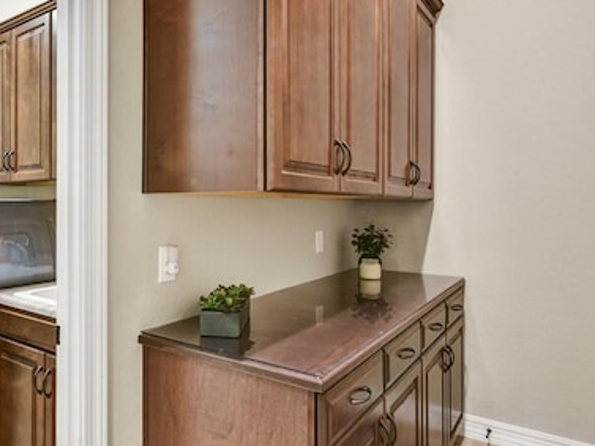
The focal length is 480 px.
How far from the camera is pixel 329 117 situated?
5.13 ft

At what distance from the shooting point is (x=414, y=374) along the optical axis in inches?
72.4

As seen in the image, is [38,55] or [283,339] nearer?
[283,339]

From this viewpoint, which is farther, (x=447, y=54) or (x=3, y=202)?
(x=447, y=54)

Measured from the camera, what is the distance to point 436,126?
2.81m

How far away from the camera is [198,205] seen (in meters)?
1.68

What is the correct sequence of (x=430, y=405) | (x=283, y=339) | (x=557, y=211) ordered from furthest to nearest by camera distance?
(x=557, y=211) → (x=430, y=405) → (x=283, y=339)

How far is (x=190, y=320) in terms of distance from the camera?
162 centimetres

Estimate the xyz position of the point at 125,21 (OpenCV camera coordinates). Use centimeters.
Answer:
(-53, -62, 139)

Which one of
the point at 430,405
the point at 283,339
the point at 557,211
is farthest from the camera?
the point at 557,211

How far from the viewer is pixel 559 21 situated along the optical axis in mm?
2520

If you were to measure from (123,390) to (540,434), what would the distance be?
219cm

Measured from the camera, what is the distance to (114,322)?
136cm

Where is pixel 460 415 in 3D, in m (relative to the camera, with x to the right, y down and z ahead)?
(0.83, 1.01, 2.68)

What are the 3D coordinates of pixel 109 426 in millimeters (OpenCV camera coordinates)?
(-557, 600, 1351)

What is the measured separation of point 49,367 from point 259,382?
1029 mm

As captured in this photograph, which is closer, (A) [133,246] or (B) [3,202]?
(A) [133,246]

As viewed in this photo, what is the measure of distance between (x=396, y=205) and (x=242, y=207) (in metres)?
1.31

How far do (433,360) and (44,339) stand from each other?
1.59 m

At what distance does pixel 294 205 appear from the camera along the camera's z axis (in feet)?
7.76

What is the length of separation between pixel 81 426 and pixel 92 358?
0.64ft

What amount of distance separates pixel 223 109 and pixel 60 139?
472 millimetres

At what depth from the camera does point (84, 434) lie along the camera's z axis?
4.21 feet
